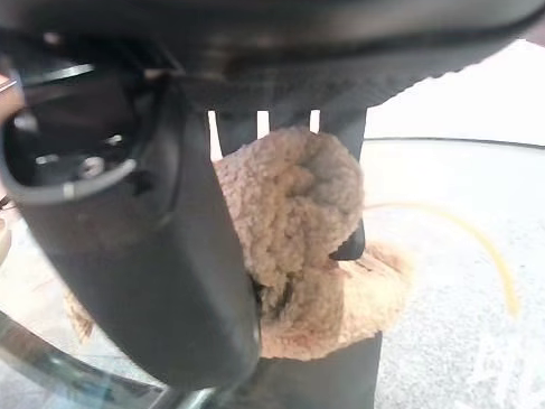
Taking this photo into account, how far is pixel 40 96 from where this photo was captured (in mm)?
52

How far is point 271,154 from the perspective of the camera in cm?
8.4

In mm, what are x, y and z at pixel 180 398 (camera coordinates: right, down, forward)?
(-41, 86, 148)

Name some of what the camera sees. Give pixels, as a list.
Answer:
- cloth (296,233)

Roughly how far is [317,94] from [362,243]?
0.193 ft

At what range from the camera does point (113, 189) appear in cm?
5.2

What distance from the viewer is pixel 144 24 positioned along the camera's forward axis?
1.93 inches

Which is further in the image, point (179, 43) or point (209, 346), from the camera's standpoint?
point (209, 346)

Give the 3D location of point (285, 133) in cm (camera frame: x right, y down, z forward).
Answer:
(0.3, -1.8, 8.6)

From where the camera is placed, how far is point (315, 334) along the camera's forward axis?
0.091m

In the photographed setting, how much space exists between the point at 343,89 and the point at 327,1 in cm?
1.9

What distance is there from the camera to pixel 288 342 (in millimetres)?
91

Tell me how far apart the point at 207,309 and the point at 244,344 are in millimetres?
17

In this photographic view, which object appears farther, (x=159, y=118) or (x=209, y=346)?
(x=209, y=346)

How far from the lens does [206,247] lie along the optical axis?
0.065m

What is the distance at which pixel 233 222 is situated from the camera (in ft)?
0.265

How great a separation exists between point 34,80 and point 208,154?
0.101 ft

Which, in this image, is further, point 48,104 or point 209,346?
point 209,346
